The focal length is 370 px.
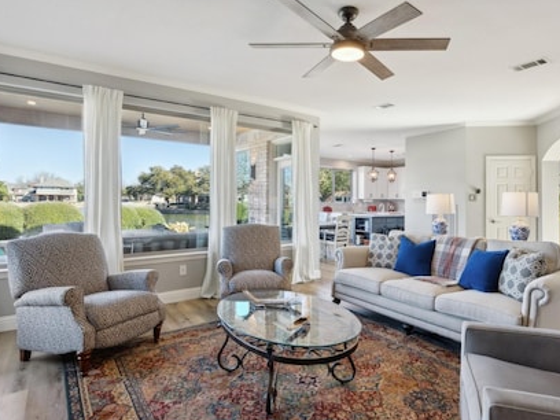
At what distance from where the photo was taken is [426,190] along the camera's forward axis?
678 cm

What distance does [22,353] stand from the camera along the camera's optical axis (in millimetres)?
3083

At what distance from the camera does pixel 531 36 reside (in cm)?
273

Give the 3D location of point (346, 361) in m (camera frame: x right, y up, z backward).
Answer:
(0.52, -1.13, -2.74)

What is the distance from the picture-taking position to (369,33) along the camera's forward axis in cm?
227

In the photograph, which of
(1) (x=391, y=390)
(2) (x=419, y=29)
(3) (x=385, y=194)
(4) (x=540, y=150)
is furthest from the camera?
(3) (x=385, y=194)

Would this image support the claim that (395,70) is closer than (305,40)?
No

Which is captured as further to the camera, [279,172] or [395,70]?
[279,172]

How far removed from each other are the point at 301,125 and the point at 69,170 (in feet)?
9.46

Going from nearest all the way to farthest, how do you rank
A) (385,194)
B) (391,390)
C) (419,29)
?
(391,390)
(419,29)
(385,194)

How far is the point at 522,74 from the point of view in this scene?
359 centimetres

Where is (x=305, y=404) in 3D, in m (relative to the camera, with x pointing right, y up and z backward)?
(0.17, -1.13, -2.18)

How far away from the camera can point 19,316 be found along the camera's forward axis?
3.02 meters

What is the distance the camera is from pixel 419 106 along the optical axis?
504 centimetres

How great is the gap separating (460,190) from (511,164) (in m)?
0.93

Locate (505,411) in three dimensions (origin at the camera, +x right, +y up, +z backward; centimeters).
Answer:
(68, -61, -104)

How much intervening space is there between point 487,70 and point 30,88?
4523 millimetres

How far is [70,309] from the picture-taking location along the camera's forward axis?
9.14 feet

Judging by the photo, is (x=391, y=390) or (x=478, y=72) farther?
(x=478, y=72)

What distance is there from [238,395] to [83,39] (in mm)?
3145

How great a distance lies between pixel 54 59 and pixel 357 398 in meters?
4.03

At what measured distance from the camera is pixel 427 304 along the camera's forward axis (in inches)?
117

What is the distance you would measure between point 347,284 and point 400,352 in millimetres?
1089
